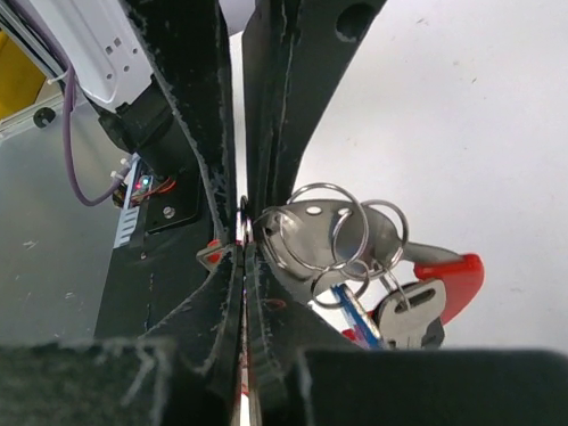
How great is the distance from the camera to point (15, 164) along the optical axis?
0.795 metres

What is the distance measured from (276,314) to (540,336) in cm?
30.2

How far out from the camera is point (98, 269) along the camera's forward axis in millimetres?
549

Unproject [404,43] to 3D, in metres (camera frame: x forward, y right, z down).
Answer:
(0.567, 0.138, -0.194)

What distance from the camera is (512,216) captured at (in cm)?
39.0

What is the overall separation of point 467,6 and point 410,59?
96 millimetres

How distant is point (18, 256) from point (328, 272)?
0.611 metres

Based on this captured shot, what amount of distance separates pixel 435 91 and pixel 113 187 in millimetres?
391

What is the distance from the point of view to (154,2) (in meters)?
0.084

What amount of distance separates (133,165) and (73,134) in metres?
0.229

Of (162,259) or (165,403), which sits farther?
(162,259)

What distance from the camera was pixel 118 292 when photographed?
20.12 inches

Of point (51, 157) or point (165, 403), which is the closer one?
point (165, 403)

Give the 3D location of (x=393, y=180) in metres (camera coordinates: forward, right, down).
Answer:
(0.457, 0.099, -0.030)

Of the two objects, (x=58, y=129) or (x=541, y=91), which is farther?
(x=58, y=129)

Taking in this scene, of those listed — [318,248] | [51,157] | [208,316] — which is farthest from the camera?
[51,157]

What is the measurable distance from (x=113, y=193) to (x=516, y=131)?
1.499 feet

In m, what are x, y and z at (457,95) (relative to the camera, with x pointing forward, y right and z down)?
(0.489, 0.169, -0.116)

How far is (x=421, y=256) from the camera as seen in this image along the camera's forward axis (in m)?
0.161

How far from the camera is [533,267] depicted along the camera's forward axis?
0.362 meters

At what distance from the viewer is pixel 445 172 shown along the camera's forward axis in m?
0.440

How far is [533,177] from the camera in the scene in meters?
0.403

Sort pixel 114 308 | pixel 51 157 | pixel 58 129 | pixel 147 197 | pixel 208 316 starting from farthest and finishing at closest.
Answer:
pixel 58 129, pixel 51 157, pixel 147 197, pixel 114 308, pixel 208 316
